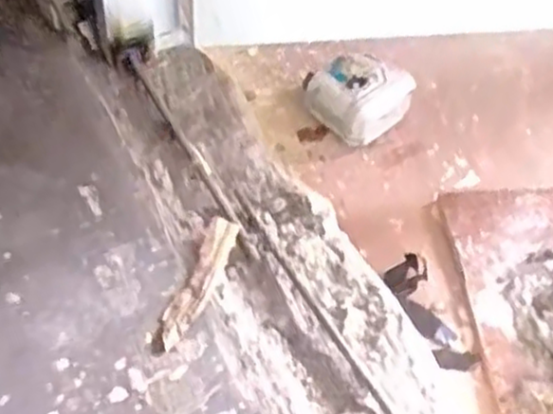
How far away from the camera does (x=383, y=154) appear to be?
129.0 cm

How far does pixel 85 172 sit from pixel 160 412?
14.71 inches

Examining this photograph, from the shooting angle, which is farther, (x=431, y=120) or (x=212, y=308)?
(x=431, y=120)

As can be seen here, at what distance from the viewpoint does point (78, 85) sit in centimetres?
96.3

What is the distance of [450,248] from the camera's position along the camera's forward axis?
1146 mm

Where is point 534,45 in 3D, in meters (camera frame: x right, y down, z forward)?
(0.533, -0.333, 1.523)

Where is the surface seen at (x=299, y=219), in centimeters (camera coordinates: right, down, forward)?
(2.5, 1.3, 81.5)

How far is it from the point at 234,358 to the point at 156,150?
333 mm

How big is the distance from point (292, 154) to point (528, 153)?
422mm

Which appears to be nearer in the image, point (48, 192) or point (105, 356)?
point (105, 356)

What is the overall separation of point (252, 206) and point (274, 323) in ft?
0.571

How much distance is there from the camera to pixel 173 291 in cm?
73.3

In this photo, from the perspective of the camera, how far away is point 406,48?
56.74 inches

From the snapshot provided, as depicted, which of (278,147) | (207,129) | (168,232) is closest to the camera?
(168,232)

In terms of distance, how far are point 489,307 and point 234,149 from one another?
0.445 meters

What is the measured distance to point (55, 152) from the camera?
3.168 feet

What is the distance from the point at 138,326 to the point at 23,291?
0.126 metres

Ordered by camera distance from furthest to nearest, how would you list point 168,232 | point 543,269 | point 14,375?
point 543,269, point 168,232, point 14,375

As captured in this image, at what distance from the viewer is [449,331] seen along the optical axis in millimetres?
1055

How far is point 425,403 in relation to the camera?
2.264ft

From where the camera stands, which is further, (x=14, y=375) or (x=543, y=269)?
(x=543, y=269)

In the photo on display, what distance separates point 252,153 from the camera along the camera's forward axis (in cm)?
90.4

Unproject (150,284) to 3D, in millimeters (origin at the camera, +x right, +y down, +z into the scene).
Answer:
(-125, 77, 748)
